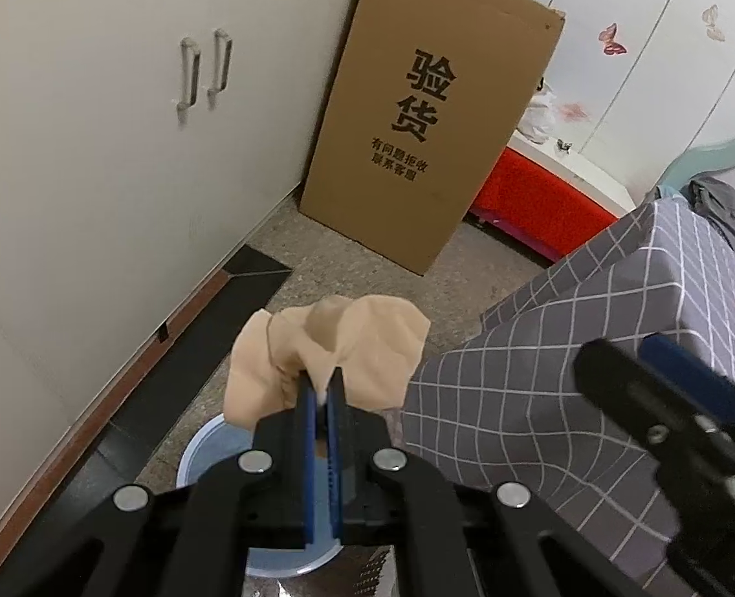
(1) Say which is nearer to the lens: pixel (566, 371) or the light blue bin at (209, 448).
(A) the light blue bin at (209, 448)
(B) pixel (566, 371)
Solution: B
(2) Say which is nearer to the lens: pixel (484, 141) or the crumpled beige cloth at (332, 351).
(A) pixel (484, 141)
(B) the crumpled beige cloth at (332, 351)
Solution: B
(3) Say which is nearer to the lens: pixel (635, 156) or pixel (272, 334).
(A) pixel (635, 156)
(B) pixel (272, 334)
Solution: B
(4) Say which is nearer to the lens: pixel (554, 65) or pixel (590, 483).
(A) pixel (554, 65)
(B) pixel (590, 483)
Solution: B
